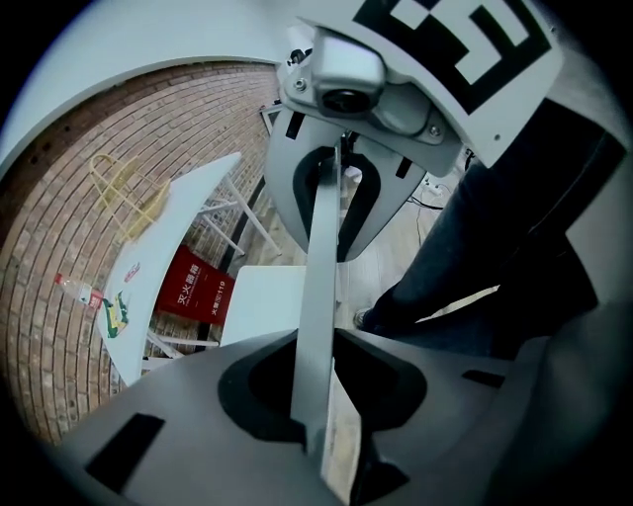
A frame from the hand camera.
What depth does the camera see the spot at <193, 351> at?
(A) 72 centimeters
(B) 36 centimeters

A

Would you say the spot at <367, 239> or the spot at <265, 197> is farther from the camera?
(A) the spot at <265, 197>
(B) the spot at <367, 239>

A

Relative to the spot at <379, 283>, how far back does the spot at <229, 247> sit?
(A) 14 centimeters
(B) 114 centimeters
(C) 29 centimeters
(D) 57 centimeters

C

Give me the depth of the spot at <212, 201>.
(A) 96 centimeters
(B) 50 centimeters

A

